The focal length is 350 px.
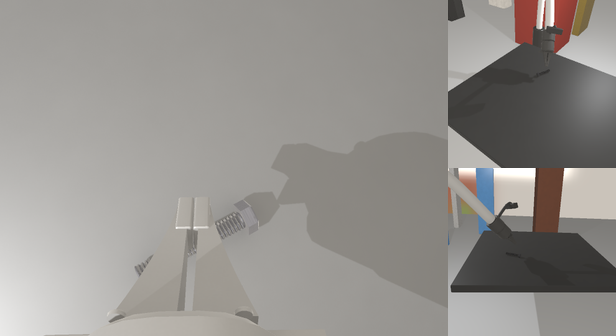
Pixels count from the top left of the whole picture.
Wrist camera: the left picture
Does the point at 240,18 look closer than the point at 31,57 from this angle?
No

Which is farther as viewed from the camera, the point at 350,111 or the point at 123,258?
the point at 350,111

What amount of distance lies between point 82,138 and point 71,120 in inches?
0.54

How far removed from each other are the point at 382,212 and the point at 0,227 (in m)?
0.25

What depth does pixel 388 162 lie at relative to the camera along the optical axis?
0.26 metres

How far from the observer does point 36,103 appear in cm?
22.1

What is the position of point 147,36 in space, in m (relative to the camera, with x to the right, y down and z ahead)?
(-0.053, -0.091, 0.242)

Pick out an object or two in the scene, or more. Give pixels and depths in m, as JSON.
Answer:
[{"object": "bolt", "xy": [226, 227], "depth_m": 0.215}]

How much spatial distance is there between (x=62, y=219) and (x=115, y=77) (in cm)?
9.7

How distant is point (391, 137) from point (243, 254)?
14.2 centimetres

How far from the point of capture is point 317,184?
0.25 m

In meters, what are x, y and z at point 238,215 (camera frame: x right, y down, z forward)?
(0.009, 0.030, 0.219)

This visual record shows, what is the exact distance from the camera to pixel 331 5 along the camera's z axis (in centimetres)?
27.4

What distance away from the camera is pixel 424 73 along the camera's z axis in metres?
0.28

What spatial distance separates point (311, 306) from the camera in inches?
9.06

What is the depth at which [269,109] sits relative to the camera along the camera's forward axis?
24.9 centimetres

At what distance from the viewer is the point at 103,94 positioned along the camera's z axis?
230mm

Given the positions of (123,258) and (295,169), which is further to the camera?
(295,169)
